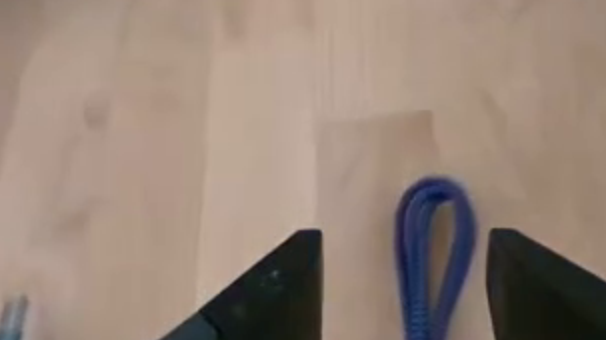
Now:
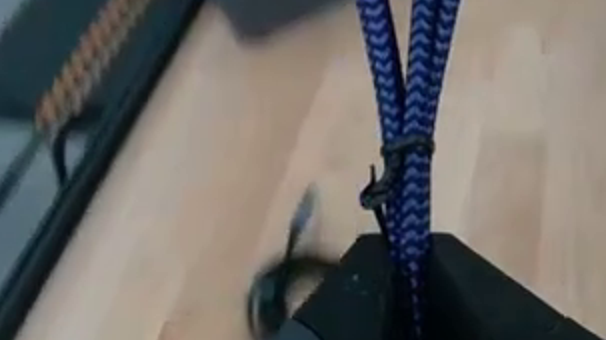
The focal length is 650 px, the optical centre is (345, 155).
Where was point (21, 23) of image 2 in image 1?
out of view
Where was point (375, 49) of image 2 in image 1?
moved
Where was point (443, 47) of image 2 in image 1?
moved
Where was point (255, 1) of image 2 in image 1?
out of view
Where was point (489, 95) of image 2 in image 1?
[314, 49]
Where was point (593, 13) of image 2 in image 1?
out of view
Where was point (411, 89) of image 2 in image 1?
moved
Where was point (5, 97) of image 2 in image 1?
out of view
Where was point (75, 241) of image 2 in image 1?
out of view
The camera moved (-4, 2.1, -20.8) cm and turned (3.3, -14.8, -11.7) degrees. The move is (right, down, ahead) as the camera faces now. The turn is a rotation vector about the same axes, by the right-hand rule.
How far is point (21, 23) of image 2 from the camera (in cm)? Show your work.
Match in image 1: out of view, so can't triangulate
Depth by eye: about 230.7 cm
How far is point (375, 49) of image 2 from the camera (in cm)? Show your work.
Match in image 1: it moved, so can't triangulate
Depth by eye: about 11.3 cm
